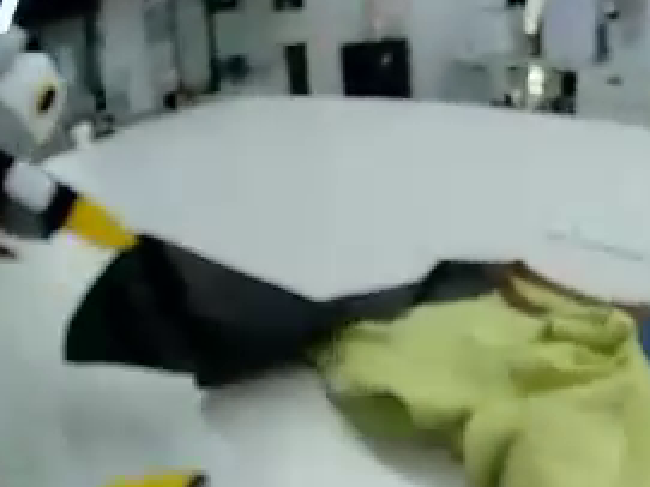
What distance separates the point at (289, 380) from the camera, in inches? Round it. Estimated at 14 inches.
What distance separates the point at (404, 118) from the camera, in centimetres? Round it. I'd say 116 centimetres.
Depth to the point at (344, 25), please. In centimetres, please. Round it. The point at (344, 25) sits about 292 centimetres away.
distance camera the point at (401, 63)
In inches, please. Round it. The camera is 103 inches from the point at (401, 63).
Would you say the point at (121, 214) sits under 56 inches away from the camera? Yes.
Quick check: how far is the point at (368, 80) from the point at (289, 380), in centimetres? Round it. 254 centimetres
